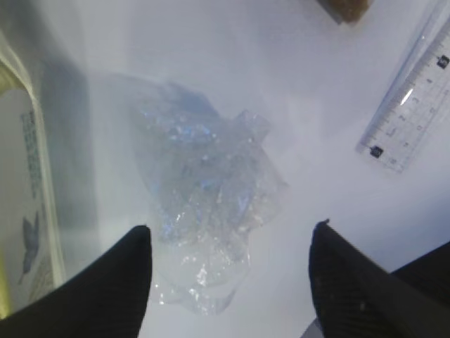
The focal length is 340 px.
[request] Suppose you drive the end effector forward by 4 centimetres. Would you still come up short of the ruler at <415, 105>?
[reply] Yes
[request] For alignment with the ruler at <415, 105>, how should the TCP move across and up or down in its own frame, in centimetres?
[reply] 9.0 centimetres right / 3.5 centimetres up
